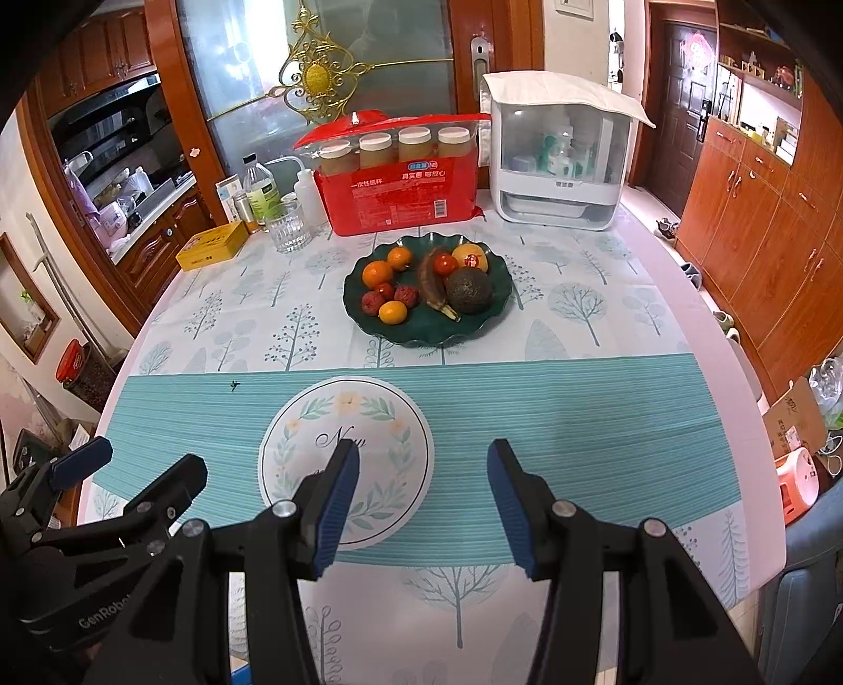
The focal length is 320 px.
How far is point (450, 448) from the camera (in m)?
0.325
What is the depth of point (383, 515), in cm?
28.9
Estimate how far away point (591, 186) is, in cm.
45.3
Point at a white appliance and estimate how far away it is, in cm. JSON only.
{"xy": [557, 144], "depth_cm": 43.1}
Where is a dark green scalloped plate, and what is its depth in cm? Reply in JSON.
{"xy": [425, 326], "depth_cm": 42.2}
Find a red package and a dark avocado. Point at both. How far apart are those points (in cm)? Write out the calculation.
Red package: at (434, 188), depth: about 51.1 cm
Dark avocado: at (467, 286), depth: about 38.5 cm
Gap in the image plane: about 21.6 cm
Depth gap = 51.1 - 38.5 = 12.6 cm
Total distance = sqrt(gap in the image plane^2 + depth gap^2) = sqrt(21.6^2 + 12.6^2) = 25.0 cm
